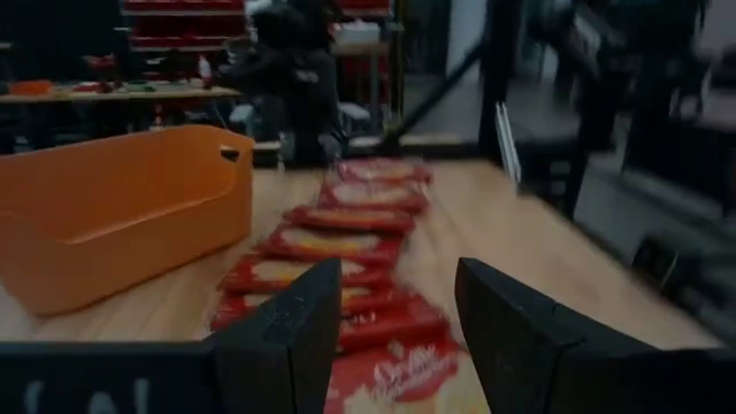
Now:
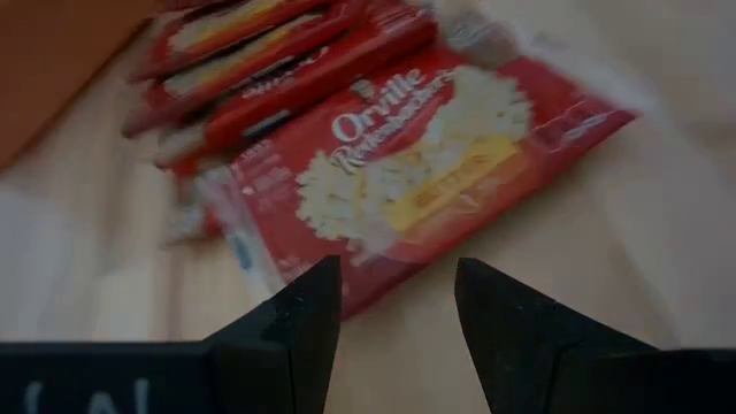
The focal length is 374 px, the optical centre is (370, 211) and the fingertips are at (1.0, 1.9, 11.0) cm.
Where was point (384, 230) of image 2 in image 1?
out of view
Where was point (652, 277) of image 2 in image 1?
out of view
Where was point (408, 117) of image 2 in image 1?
[425, 379]
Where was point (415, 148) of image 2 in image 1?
[430, 403]
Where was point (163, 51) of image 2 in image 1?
[249, 274]
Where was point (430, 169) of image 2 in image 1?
out of view
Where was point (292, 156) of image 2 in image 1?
[342, 383]
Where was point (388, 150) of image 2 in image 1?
[410, 398]
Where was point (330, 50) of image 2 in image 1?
[377, 316]
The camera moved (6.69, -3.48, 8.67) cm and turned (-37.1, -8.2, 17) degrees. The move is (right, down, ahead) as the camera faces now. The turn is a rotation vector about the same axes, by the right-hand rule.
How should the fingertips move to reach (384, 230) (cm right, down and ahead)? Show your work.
Match in image 1: out of view, so can't triangulate
Depth by eye: about 16.1 cm
Right of the camera = (x - centre x) * depth / focal length = (384 - 370) * 16.1 / 374 = 0.6 cm
Down from the camera = (y - centre y) * depth / focal length = (230 - 211) * 16.1 / 374 = 0.8 cm
Offset = (right, down, depth) - fingertips = (0.6, 0.8, 16.1) - (1.0, 1.9, 11.0) = (-0.4, -1.1, 5.1) cm
Is that point where the fingertips would close? no
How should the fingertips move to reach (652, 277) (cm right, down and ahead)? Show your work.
Match in image 1: out of view, so can't triangulate
Depth by eye: about 14.1 cm
Right of the camera: about 10.8 cm
Down from the camera: about 2.5 cm
Offset = (right, down, depth) - fingertips = (10.8, 2.5, 14.1) - (1.0, 1.9, 11.0) = (9.8, 0.6, 3.1) cm
Is that point where the fingertips would close? no
